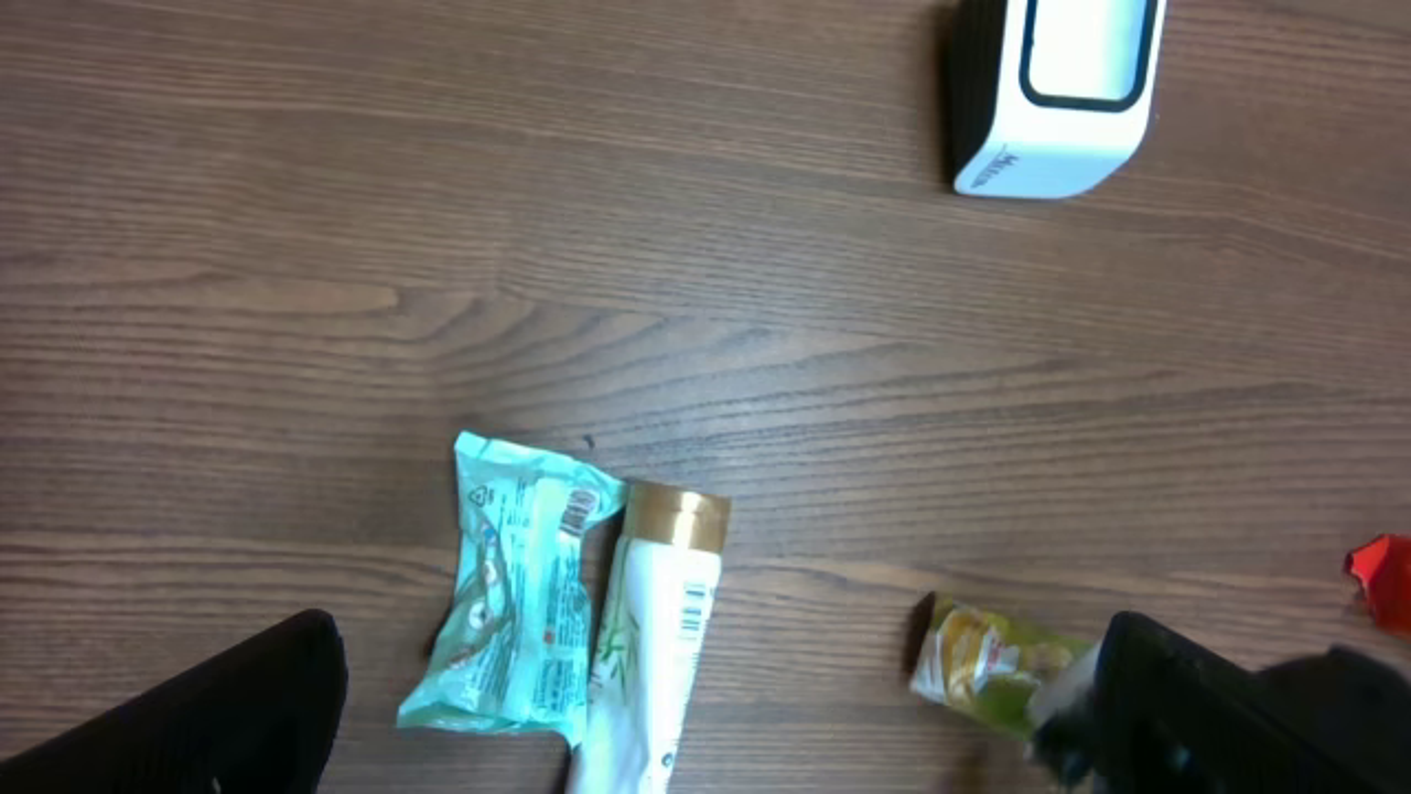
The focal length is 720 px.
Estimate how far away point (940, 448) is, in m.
0.39
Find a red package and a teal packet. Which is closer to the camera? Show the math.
Red package: at (1379, 563), depth ≈ 43.8 cm
Teal packet: at (501, 684), depth ≈ 8.2 cm
Depths: 8.2 < 43.8
Closer to the camera: teal packet
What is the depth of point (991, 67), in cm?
36.0
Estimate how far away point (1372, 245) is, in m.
0.47
